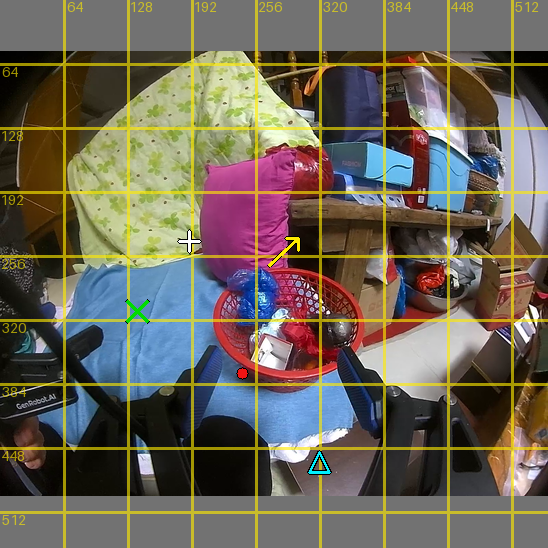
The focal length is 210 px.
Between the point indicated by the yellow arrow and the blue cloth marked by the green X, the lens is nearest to the blue cloth marked by the green X.
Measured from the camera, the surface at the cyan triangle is 37 centimeters away.
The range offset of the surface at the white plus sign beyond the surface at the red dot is 62 centimeters.
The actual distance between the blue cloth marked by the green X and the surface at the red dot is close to 42 centimeters.
